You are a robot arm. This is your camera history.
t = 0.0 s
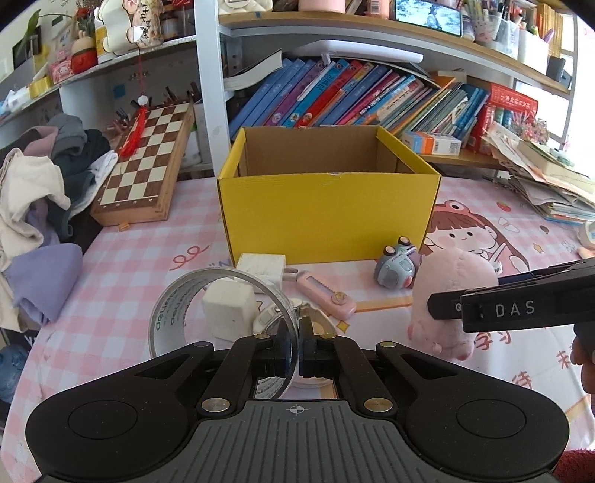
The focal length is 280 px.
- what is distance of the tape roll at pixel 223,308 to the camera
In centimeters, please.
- 22.5 cm
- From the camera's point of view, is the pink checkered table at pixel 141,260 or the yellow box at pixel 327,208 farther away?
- the pink checkered table
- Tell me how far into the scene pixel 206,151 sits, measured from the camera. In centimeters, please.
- 57.7 cm
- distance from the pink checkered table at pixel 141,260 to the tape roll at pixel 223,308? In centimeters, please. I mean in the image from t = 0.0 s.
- 20.1 cm
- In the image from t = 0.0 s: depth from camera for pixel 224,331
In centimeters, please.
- 24.3 cm
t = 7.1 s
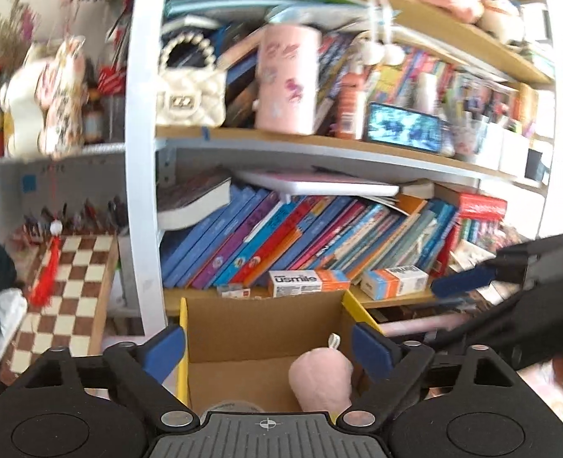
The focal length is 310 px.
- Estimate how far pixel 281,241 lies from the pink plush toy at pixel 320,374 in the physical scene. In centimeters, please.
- 28.3 cm
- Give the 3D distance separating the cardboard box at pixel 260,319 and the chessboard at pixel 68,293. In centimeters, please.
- 28.9 cm
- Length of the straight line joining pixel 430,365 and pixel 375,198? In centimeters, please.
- 52.5 cm
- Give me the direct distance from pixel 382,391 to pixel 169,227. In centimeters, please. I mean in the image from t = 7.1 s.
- 45.0 cm
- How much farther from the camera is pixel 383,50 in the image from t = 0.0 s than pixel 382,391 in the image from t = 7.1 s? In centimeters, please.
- 30.3 cm
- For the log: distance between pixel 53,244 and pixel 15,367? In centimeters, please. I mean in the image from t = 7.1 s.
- 20.1 cm
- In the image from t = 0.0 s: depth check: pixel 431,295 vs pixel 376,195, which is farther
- pixel 376,195
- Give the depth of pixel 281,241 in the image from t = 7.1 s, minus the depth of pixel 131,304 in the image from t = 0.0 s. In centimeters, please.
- 27.9 cm
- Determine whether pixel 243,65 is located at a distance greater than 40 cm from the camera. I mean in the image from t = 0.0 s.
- yes
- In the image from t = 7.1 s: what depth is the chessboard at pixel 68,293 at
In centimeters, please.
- 37.0 cm
